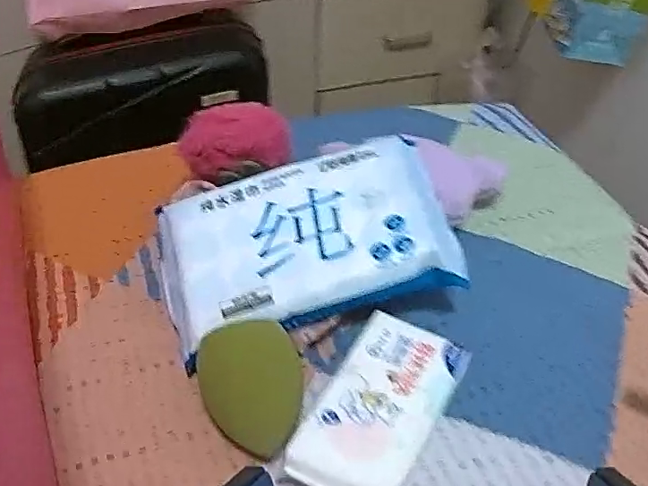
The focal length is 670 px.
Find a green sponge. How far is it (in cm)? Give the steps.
Pixel: (249, 388)
Edges: (235, 322), (275, 456)
Apparent size = sqrt((275 - 235)^2 + (456 - 322)^2) = 140 px
Actual size ≈ 5.1 cm
Depth = focal length * actual size / apparent size = 670 * 5.1 / 140 = 24.4 cm
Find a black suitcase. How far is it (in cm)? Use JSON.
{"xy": [140, 83], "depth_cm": 75.6}
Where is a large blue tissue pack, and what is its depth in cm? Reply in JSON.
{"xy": [311, 245], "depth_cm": 27.5}
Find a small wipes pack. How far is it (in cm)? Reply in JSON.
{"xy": [373, 410], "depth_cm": 24.2}
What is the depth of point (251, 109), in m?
0.308
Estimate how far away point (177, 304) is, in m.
0.274
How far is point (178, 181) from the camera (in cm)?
36.1
